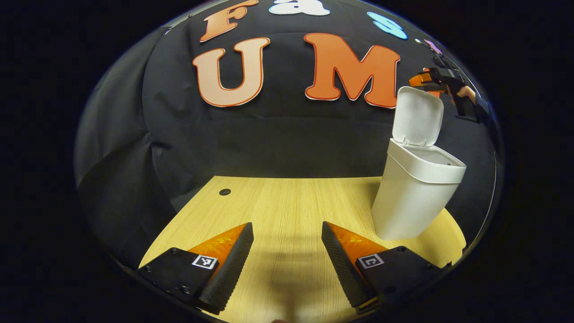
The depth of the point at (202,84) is 381 millimetres.
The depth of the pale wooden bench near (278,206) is 441 millimetres.
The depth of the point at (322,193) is 502 millimetres.
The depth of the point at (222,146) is 526 millimetres.
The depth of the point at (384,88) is 350 millimetres.
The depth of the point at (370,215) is 371 millimetres.
